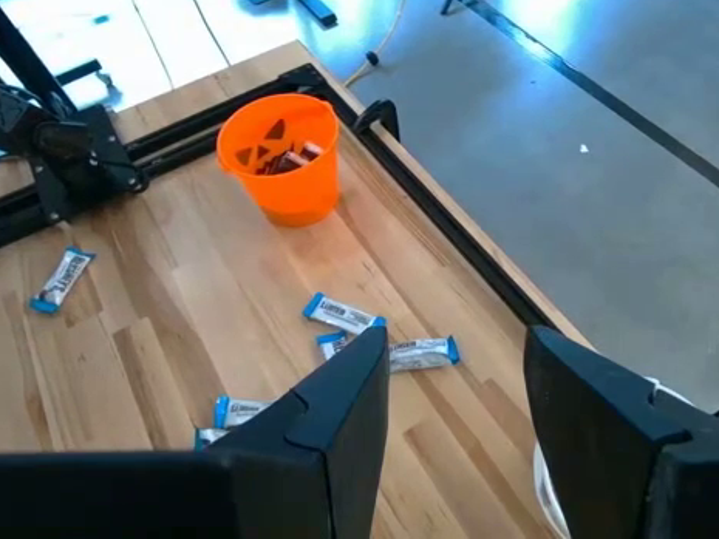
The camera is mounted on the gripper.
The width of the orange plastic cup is fourteen centimetres.
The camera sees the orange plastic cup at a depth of sixty-seven centimetres.
